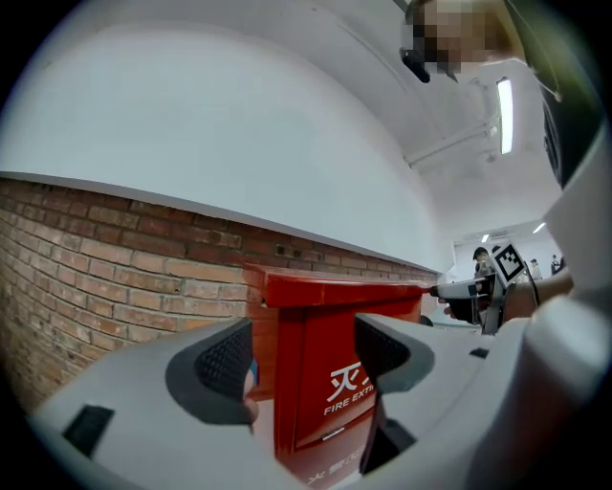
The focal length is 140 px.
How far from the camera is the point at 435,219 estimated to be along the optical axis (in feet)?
6.974

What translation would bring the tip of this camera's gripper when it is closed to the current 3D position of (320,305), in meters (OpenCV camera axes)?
(0.005, 0.003, 0.017)

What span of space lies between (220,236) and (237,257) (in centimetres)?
9.2

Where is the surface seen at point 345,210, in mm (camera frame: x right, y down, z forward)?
(174, -155, 618)

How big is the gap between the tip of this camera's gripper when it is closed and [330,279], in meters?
0.031

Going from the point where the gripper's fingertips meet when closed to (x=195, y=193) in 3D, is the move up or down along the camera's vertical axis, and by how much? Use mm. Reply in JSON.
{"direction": "up", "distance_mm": 184}

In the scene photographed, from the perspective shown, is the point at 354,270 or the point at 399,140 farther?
the point at 399,140

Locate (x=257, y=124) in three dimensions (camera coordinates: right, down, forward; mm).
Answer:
(-180, -445, 429)

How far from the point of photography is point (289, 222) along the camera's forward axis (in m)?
0.450

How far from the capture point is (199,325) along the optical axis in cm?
35.7

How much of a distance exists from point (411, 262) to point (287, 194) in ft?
3.743

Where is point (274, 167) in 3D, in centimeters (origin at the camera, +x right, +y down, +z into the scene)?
(-10.6, -26.0, 44.8)

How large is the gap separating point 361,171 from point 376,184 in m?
0.154

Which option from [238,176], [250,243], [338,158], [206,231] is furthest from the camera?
[338,158]

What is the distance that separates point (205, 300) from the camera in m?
0.382

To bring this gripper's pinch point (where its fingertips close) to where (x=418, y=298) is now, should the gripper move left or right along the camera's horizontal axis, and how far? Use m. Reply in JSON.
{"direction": "right", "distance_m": 0.212}

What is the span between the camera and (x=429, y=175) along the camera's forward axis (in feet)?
6.795

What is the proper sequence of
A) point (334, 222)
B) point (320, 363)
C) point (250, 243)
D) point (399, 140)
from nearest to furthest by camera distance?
point (320, 363) → point (250, 243) → point (334, 222) → point (399, 140)

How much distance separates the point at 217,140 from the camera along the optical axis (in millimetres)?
346

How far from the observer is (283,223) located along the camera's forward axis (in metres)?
0.439

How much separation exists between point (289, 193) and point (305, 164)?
0.554 feet

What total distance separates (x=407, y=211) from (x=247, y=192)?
4.392 feet

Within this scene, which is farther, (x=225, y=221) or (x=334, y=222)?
(x=334, y=222)

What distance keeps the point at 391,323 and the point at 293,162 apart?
56.2 cm

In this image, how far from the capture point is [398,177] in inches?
45.82

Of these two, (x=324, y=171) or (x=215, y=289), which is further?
(x=324, y=171)

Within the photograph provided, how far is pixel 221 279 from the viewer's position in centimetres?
42.2
